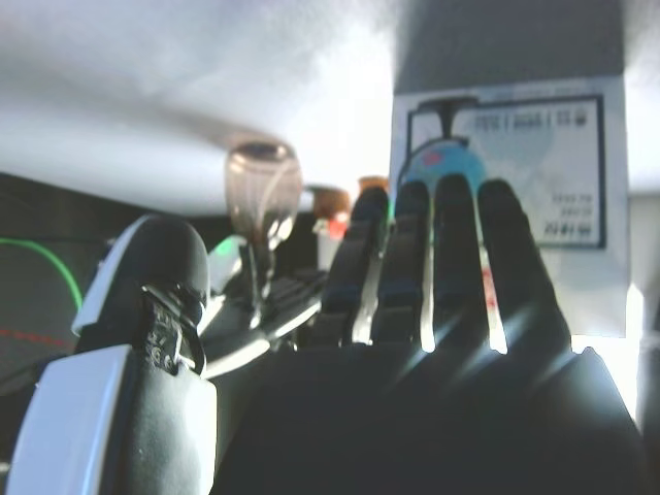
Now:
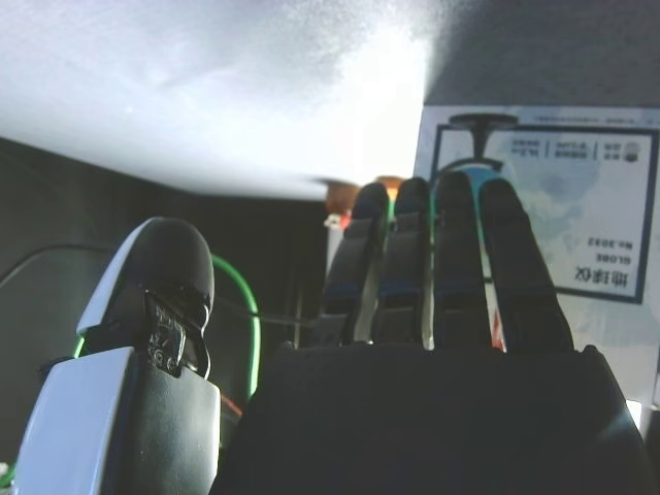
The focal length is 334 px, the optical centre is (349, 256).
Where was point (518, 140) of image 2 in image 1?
[480, 117]
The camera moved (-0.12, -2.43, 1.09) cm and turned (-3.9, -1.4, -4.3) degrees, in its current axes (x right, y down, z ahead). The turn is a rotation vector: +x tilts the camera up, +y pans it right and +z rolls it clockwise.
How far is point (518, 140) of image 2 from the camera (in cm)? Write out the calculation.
In image 1: (480, 117)
Lens distortion: small
With the camera's turn undone = (480, 117) rotated by (3.9, 1.4, 4.3) degrees = (505, 99)
Shift in y = 99 - 140 = -41 px
Pixels from centre = 99 - 256 = -157 px
Depth = (focal length * move down - pixels from centre * move ahead) / shift = (334 * (-2.43) - (-157) * 1.09) / (-41) = (-811.62 - (-171.13)) / (-41) = -640.49 / (-41) = 15.6 cm
